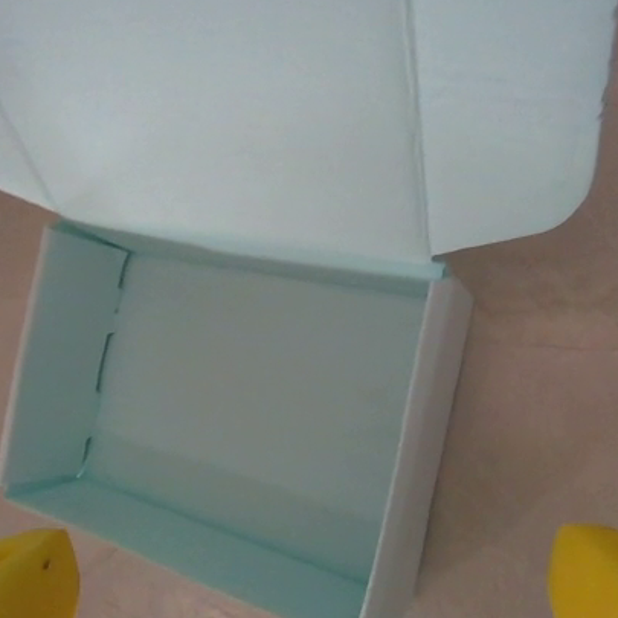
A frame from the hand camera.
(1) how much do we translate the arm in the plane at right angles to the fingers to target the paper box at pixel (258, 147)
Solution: 1.3 cm to the left, 4.6 cm up
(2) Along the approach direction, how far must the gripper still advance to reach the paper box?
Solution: 9.9 cm
